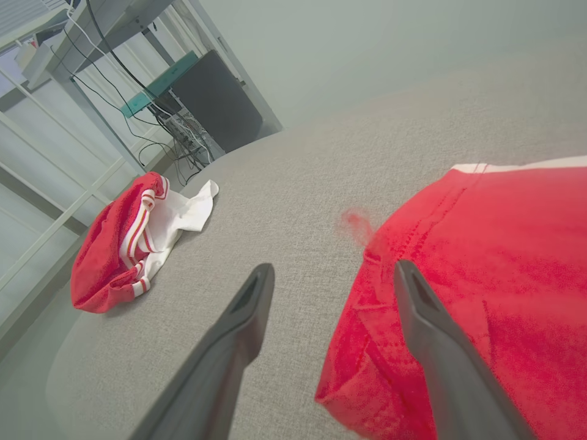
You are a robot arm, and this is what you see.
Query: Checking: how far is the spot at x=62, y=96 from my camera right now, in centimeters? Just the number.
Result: 223.8
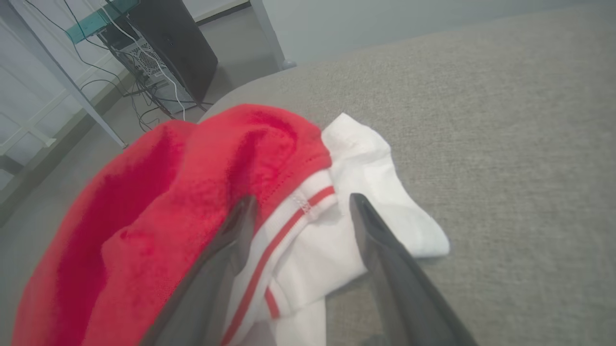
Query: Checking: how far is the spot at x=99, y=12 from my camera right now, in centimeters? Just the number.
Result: 76.7
